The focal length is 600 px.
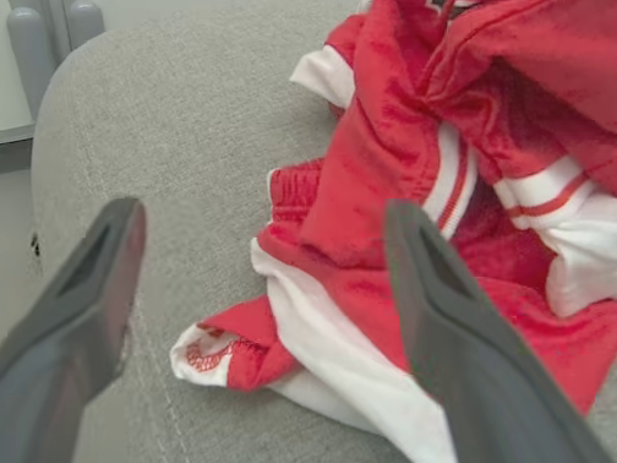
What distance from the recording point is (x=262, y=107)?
314mm

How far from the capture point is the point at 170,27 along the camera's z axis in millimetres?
389

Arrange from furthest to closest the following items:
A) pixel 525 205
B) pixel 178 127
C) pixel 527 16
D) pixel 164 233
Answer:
pixel 178 127 > pixel 164 233 > pixel 525 205 > pixel 527 16

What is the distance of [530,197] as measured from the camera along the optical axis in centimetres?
19.7

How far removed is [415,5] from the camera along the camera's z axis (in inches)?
8.71

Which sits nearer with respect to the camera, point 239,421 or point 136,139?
point 239,421

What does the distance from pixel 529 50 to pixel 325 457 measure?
0.448ft

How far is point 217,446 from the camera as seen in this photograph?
207 millimetres

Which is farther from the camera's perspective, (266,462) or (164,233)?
(164,233)

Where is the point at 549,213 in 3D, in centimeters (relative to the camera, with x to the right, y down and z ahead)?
(7.5, -0.6, 19.9)

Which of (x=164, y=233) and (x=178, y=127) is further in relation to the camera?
(x=178, y=127)

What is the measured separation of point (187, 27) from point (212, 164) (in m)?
0.15

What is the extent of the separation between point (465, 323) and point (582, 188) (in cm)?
14.0

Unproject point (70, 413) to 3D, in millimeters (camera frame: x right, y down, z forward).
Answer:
(-30, 23, 75)

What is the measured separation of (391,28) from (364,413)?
136mm

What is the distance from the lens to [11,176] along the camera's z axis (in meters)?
0.78

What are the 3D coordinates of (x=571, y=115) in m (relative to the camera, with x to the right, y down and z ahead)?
(0.085, -0.038, 0.203)

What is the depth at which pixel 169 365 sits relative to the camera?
0.755ft

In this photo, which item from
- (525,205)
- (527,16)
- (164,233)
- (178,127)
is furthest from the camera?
(178,127)

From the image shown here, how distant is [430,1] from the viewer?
0.21 metres

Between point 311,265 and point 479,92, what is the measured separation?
0.255ft

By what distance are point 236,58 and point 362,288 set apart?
20.2cm

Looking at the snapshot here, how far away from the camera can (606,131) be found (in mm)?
201
